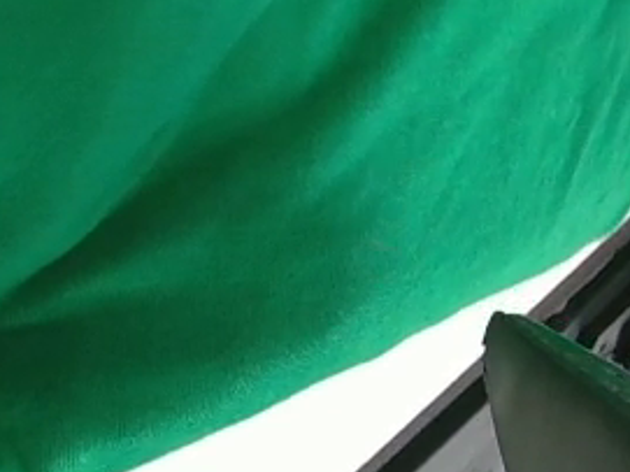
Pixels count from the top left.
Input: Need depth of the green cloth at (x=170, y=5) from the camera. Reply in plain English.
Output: That's 0.141 metres.
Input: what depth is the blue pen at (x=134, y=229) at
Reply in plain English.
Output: No blue pen in view, so I can't say.
